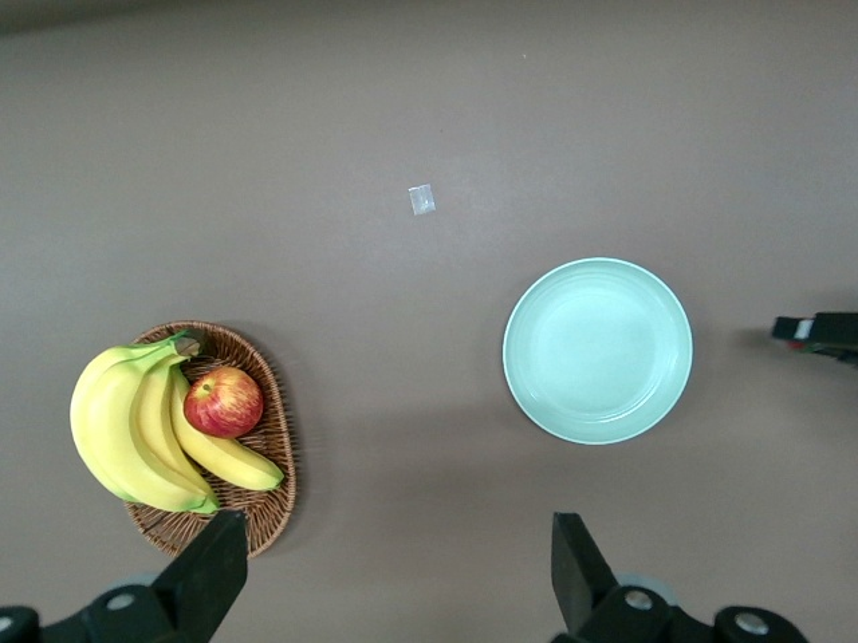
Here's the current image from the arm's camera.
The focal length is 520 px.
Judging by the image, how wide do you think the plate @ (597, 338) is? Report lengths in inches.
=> Roughly 7.7 inches.
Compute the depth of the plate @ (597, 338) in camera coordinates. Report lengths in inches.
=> Roughly 22.1 inches.
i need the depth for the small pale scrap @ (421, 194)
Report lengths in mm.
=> Roughly 568 millimeters.
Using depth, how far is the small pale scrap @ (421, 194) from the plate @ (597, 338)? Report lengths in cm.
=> Roughly 24.6 centimeters.
